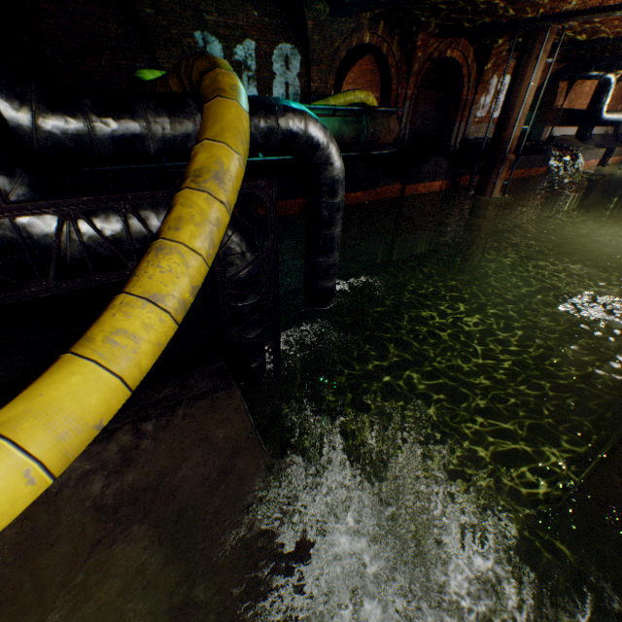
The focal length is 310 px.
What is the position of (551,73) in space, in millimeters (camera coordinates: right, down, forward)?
(13596, -13431, 17578)

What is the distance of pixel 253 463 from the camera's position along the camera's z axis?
6.97 feet

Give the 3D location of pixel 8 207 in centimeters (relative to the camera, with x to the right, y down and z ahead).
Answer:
(-202, -69, 207)

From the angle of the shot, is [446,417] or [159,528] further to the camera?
[446,417]

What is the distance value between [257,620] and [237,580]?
7.8 inches

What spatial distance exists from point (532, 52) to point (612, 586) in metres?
15.5

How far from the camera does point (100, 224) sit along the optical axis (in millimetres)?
2494

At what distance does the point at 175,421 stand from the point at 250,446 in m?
0.54

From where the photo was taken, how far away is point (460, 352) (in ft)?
37.6

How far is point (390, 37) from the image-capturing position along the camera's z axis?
12.0 m

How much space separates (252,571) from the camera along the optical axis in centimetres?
171

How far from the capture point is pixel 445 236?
17234 mm

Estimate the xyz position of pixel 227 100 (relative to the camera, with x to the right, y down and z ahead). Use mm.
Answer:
(-698, -1767, 2611)

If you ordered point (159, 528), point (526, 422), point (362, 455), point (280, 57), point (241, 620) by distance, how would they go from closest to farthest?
point (241, 620) → point (159, 528) → point (362, 455) → point (526, 422) → point (280, 57)

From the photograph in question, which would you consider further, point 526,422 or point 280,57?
point 280,57

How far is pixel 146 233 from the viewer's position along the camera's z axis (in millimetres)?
2691

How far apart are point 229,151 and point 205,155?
0.65 ft

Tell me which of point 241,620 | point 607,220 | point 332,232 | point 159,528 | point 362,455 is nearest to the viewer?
point 241,620

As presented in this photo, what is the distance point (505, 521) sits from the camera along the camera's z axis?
6043 millimetres

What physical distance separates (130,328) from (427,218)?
51.6 feet

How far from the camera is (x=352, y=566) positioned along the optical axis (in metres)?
5.75

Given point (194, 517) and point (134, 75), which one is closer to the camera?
point (194, 517)

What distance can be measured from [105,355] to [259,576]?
146 centimetres
